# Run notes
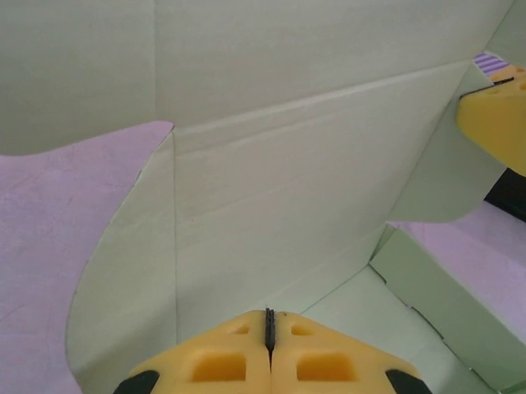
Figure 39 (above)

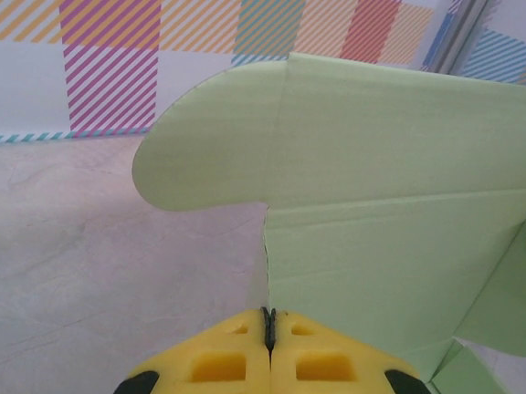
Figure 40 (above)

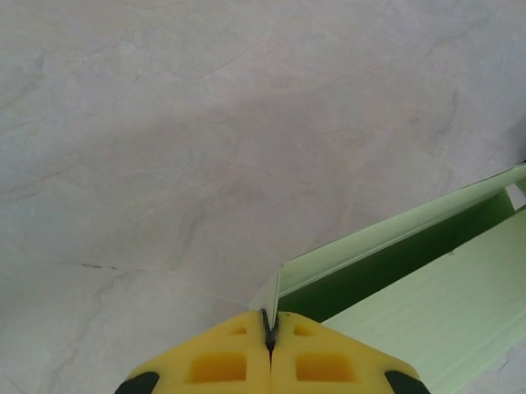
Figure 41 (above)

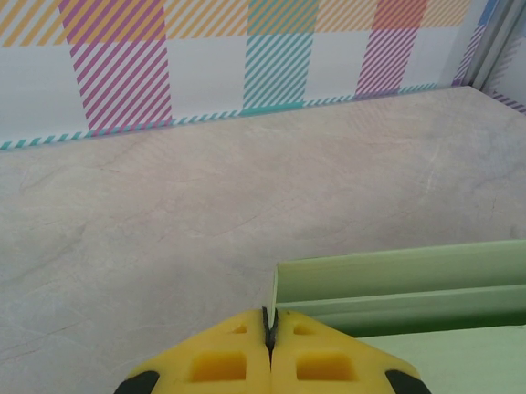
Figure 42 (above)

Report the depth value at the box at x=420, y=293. 105 mm.
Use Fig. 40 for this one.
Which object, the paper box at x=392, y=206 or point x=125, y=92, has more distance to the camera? Point x=125, y=92.
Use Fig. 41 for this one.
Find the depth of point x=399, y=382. 59 mm.
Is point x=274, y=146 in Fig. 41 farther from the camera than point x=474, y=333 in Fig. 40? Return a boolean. True
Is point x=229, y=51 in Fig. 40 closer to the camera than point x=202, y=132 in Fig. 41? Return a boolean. False
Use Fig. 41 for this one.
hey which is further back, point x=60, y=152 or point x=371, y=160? Point x=371, y=160.
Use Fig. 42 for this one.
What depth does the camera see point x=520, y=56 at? 552 mm.
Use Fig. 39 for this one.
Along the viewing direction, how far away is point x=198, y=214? 93 mm.
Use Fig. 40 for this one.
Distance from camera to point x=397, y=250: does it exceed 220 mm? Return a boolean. False
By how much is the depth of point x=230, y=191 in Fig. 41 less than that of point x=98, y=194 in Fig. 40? 58 mm.
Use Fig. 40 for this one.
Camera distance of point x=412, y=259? 143 mm.
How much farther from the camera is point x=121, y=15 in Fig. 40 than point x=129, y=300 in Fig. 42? 112 mm.
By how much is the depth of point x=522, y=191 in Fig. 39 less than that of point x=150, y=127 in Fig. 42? 77 mm.
